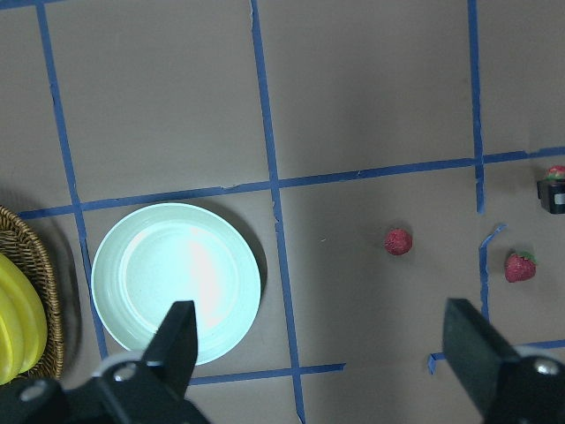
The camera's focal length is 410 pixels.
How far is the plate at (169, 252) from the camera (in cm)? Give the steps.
Actual size ~ 19.7 cm
Edge pixels: (94, 263), (259, 299)
Size in pixels = sqrt((259 - 94)**2 + (299 - 263)**2) = 169 px
Distance from the camera = focal length * actual size / size in pixels = 410 * 19.7 / 169 = 47.8 cm
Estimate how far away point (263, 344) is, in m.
0.514
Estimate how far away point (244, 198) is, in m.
0.488
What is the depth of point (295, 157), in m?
0.481
